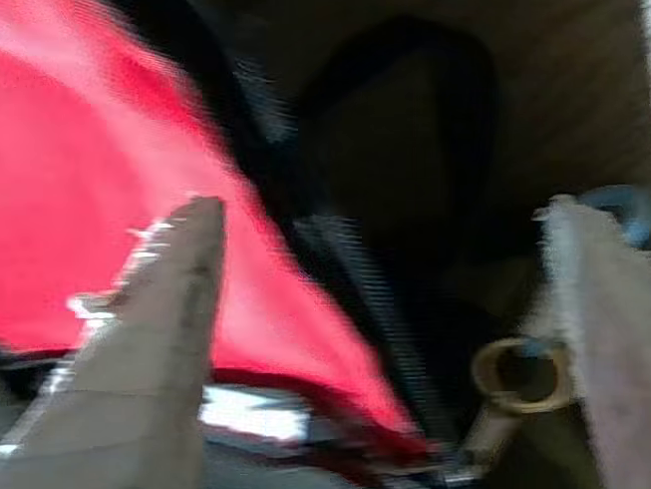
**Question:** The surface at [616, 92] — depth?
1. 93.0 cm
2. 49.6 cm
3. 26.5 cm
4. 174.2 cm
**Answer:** 3. 26.5 cm

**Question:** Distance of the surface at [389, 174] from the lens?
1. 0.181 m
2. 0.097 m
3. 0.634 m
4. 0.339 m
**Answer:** 4. 0.339 m

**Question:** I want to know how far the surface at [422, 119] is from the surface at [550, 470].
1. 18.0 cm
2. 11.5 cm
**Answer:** 1. 18.0 cm

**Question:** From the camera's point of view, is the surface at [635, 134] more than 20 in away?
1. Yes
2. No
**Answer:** 2. No

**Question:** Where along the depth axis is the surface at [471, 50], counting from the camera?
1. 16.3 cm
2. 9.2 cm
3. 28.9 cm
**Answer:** 3. 28.9 cm

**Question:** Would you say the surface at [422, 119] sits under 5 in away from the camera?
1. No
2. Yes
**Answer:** 1. No

